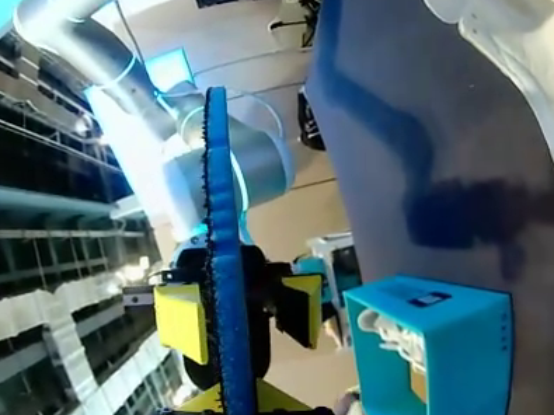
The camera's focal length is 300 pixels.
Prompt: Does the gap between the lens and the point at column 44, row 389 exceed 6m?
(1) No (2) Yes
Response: (1) No

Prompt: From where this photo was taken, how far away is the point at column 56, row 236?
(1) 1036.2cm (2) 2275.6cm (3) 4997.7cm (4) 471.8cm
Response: (4) 471.8cm

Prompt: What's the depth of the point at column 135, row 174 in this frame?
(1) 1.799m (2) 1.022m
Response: (1) 1.799m

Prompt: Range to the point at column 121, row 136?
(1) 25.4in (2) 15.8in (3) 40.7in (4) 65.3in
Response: (4) 65.3in

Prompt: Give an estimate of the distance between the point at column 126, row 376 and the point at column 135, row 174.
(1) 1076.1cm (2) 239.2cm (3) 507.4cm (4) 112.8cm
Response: (3) 507.4cm

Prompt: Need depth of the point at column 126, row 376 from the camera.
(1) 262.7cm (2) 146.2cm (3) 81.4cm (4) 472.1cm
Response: (4) 472.1cm

